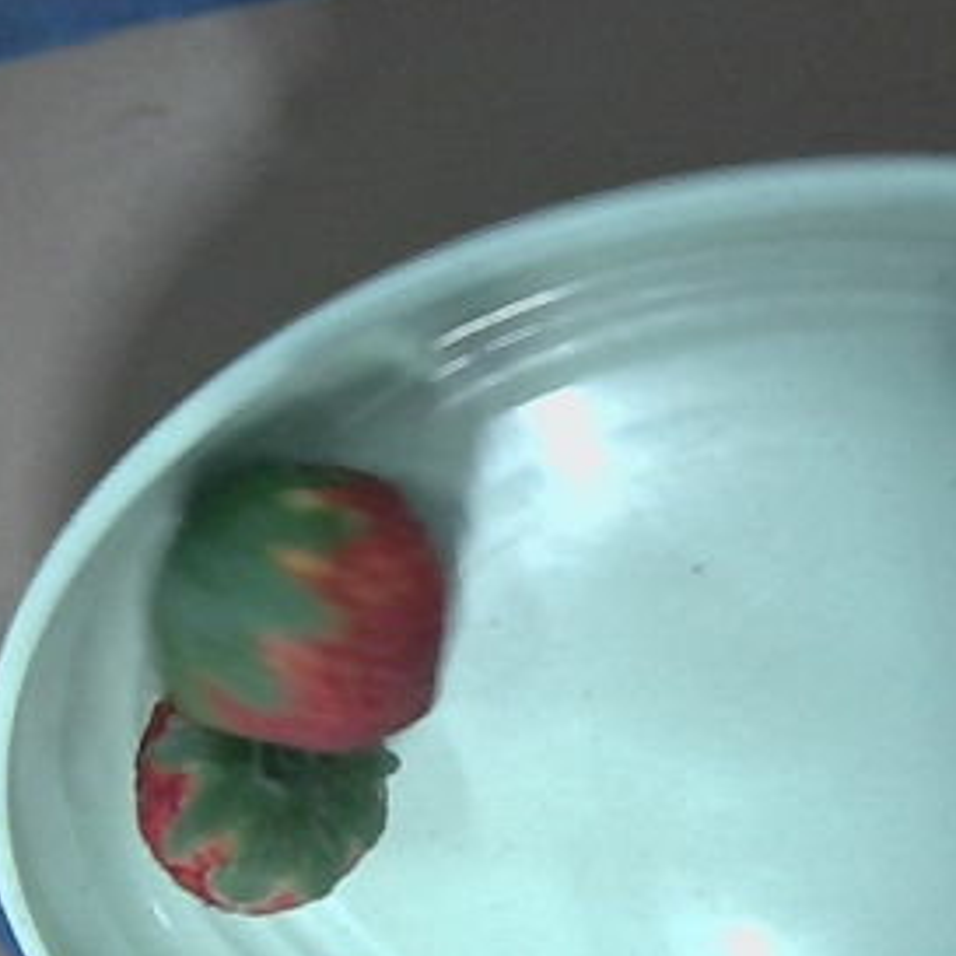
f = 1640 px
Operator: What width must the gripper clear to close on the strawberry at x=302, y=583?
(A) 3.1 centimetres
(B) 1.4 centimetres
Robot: A
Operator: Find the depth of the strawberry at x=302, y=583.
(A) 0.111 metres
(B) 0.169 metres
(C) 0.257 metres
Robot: B
